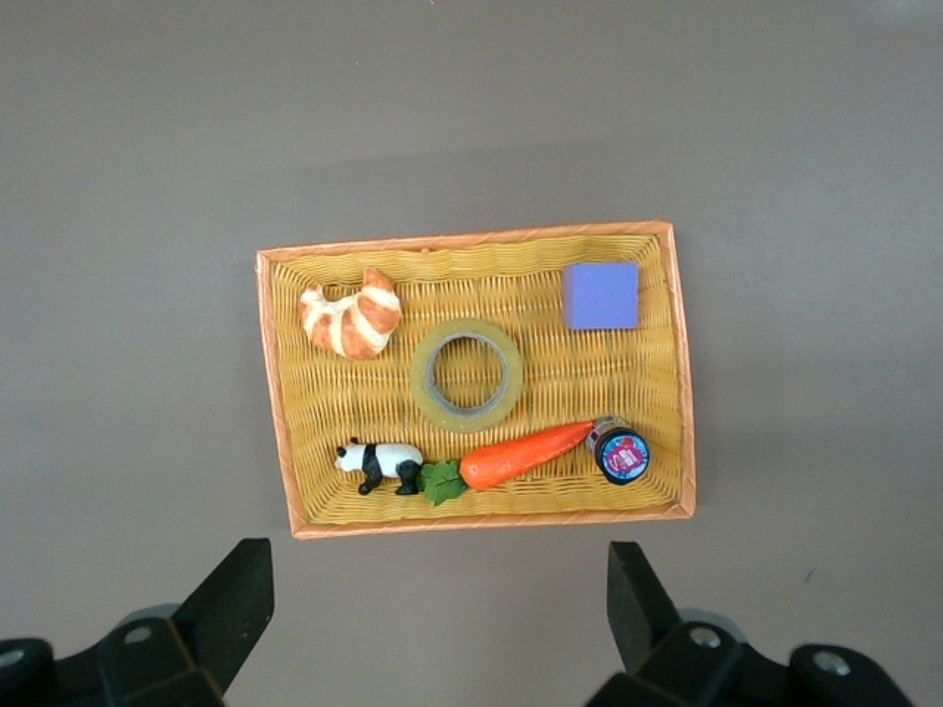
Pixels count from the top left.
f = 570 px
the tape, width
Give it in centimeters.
10.9
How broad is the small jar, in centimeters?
4.6
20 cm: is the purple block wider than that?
no
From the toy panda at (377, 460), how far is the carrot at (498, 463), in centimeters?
12.3
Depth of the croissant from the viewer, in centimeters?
55.5
